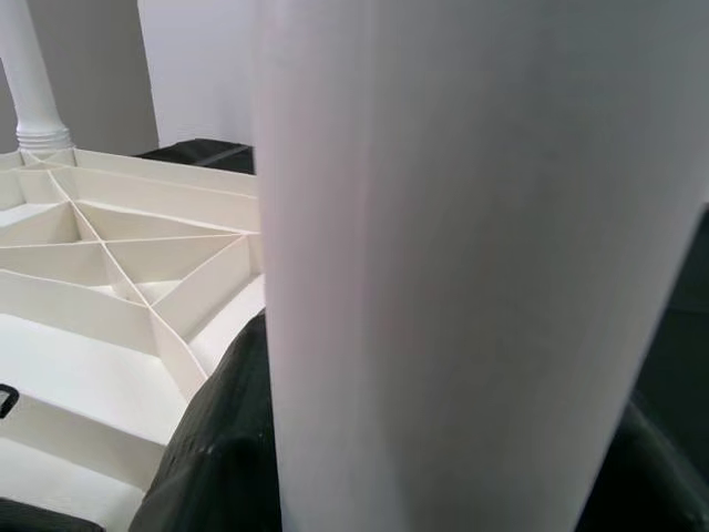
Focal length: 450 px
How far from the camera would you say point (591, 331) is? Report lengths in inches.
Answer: ~2in
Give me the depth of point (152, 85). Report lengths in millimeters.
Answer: ~747mm
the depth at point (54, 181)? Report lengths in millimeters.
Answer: ~419mm
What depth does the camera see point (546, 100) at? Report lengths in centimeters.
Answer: ~4cm
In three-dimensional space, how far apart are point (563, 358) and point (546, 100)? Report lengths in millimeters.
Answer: ~29mm
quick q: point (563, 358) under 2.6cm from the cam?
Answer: no
